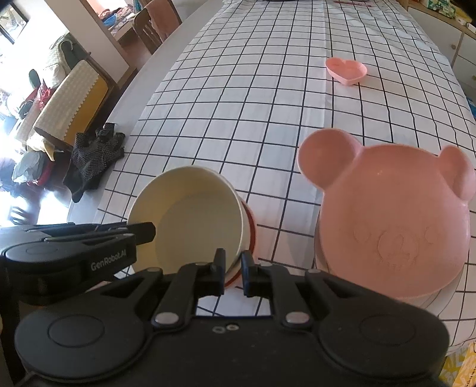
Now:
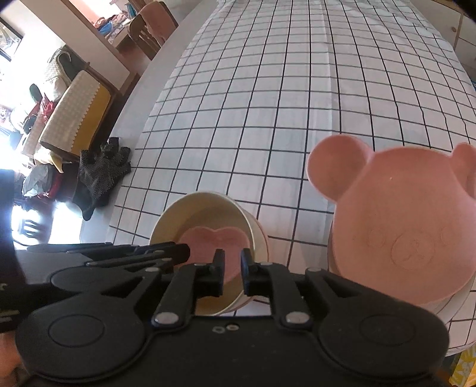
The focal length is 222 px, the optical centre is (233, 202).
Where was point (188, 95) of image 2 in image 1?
[187, 87]
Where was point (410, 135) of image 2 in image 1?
[400, 138]
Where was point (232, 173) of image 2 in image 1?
[224, 162]
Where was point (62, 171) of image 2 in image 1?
[53, 159]
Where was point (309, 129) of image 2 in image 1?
[302, 126]
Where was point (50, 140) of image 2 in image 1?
[45, 126]
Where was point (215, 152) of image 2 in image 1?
[208, 142]
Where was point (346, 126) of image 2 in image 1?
[338, 125]
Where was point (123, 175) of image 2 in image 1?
[116, 160]
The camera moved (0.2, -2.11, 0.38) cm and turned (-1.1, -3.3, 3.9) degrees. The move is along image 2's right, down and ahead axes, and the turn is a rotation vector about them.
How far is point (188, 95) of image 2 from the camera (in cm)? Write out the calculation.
In image 1: (187, 87)
Lens distortion: too large to triangulate
Depth by eye: about 39.0 cm
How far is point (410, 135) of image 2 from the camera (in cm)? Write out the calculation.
In image 1: (400, 138)
Lens distortion: too large to triangulate
Depth by eye: about 22.7 cm
